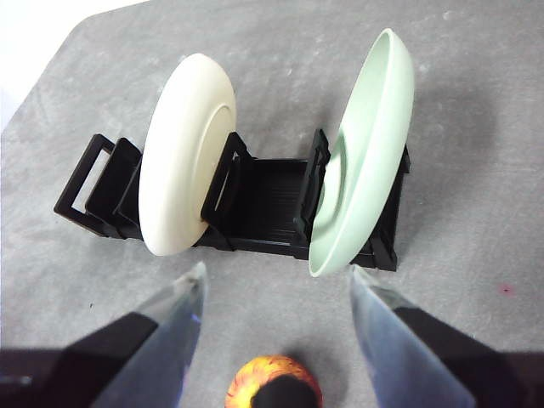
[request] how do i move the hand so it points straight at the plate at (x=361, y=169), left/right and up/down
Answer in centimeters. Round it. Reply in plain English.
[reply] 5 centimeters right and 1 centimeter up, roughly.
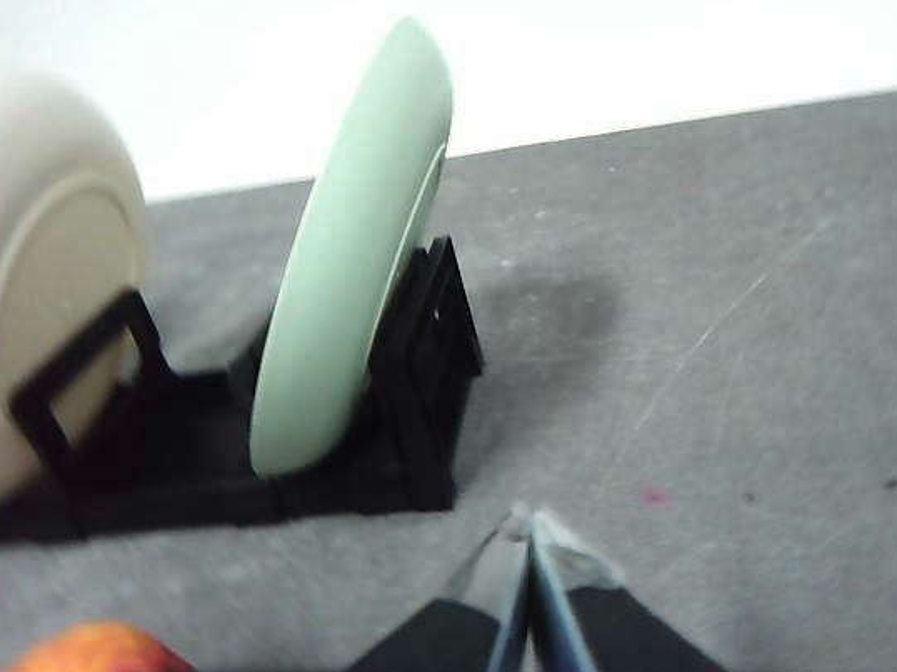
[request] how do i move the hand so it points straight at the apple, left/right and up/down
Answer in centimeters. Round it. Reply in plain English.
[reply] 12 centimeters left and 7 centimeters down, roughly.
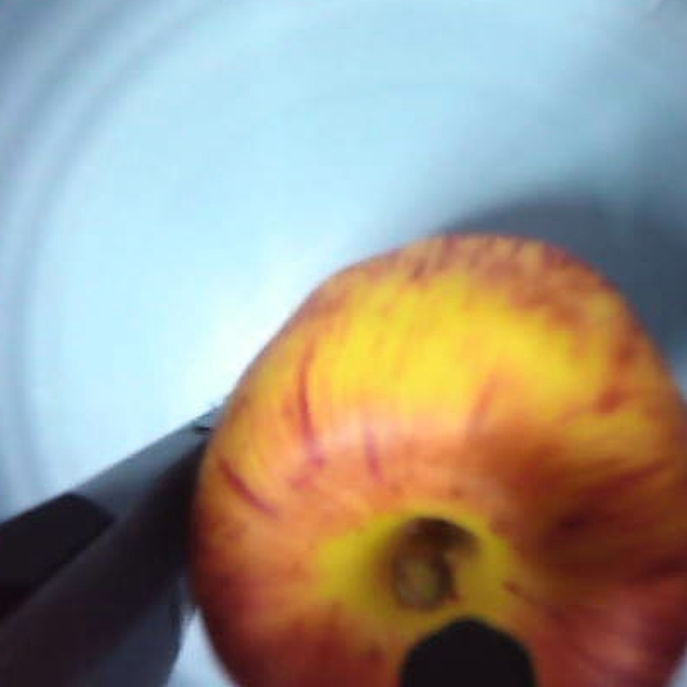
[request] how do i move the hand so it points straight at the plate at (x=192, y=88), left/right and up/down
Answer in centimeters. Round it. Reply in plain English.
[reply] 5 centimeters left and 5 centimeters up, roughly.
